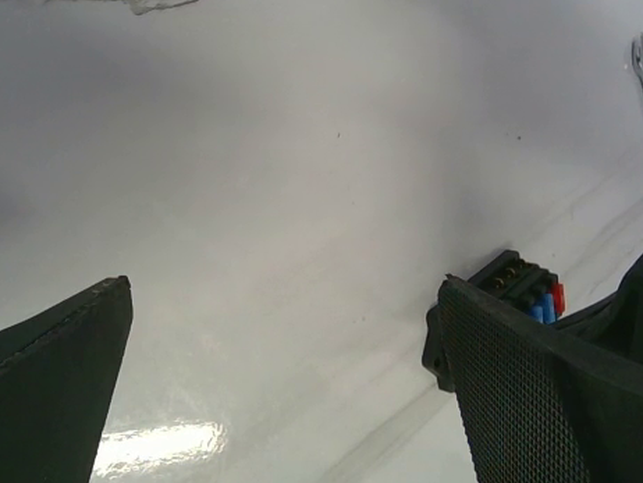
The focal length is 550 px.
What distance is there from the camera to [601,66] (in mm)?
449

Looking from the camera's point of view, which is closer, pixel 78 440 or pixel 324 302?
pixel 78 440

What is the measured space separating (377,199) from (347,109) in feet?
0.159

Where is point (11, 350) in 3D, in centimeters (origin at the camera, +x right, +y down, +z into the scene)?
(-5.3, 1.9, 9.0)

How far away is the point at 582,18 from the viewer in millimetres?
417

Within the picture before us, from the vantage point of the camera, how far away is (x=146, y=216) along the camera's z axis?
19.2 centimetres

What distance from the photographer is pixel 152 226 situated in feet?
0.634

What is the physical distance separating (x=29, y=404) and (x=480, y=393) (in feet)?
0.296

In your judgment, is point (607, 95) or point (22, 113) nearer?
point (22, 113)

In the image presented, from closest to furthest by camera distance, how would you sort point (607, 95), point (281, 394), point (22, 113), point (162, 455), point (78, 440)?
point (78, 440), point (22, 113), point (162, 455), point (281, 394), point (607, 95)

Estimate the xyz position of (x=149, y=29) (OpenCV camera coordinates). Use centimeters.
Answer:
(-6.1, -7.5, 18.5)

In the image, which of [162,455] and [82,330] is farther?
[162,455]

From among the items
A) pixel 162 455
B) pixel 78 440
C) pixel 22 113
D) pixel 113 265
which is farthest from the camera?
pixel 162 455

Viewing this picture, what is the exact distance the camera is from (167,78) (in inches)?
7.55

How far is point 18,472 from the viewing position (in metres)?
0.089

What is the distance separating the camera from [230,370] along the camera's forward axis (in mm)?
223

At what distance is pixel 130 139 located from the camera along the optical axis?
184 mm

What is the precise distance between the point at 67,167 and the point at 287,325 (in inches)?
4.53

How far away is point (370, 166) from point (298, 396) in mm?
114

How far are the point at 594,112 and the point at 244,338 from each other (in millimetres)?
364

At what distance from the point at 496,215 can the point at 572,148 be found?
11.9 cm

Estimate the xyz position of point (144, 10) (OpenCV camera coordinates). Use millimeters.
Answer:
(-62, -81, 183)

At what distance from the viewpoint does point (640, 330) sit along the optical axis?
0.209 metres
